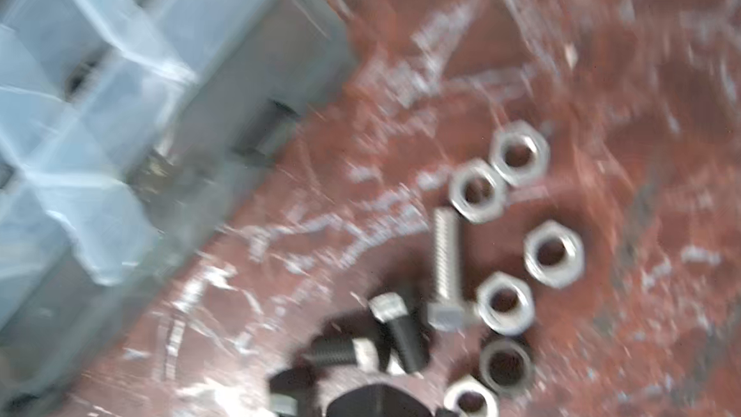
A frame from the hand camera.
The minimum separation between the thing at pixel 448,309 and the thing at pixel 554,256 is 2.9cm.
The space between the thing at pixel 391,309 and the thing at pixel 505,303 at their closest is 2.8cm.
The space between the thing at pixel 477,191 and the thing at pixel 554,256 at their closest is 1.4cm.
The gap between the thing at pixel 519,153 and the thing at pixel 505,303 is 3.8cm.
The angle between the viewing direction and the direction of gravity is 14°.
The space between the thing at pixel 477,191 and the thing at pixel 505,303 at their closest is 2.2cm.
